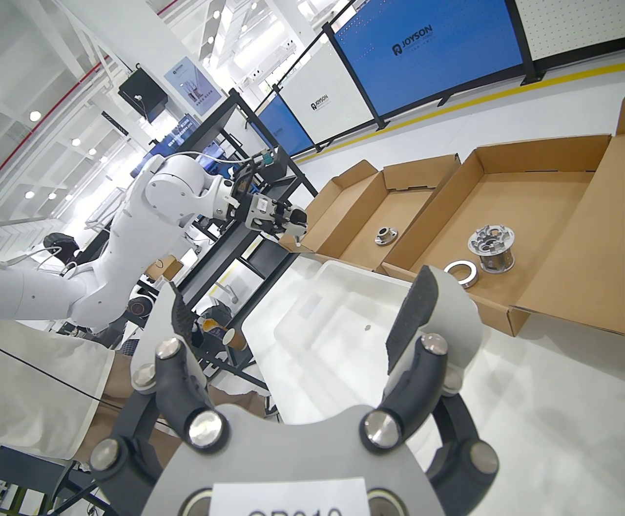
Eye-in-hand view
Distance (pixel (328,66), pixel (492,125)) (m):
1.79
distance camera to pixel (481,113) (m):
1.46
estimated depth of pixel (382,199) (m):
0.66
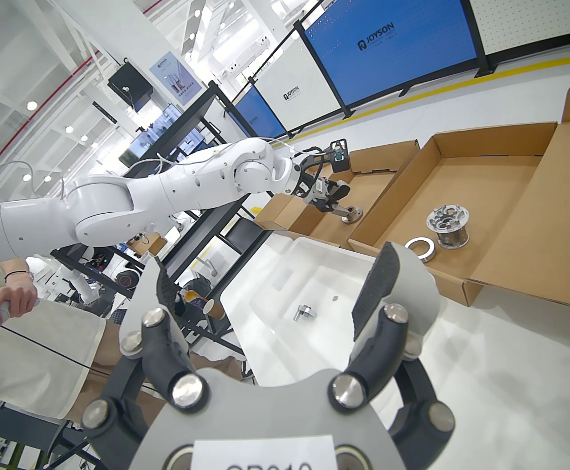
Distance (pixel (326,111), pixel (295,88)) (m):
0.50
distance camera to pixel (326,111) (m):
2.68
estimated depth of pixel (492,90) (m):
1.18
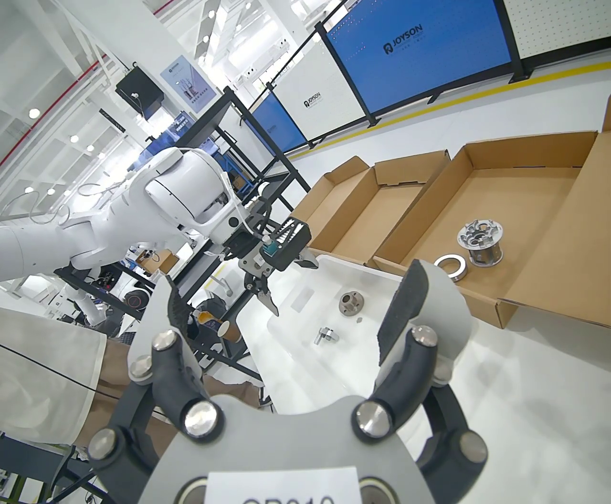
Distance (pixel (399,37), pixel (523,230)) (m):
2.11
distance camera to pixel (399,37) (m):
1.65
estimated depth of pixel (523,230) (m):
0.34
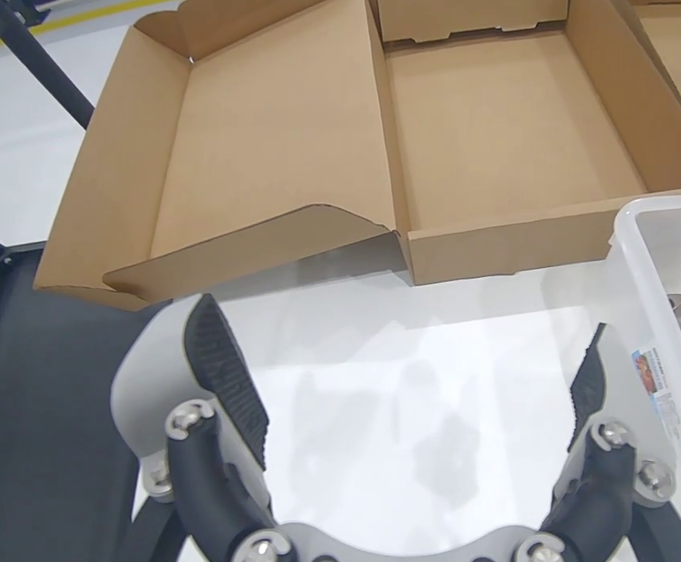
Distance (pixel (434,382), pixel (128,249)) (m):
0.26
distance camera to pixel (411,180) (m):
0.33
estimated depth of pixel (434,382) (m):
0.25
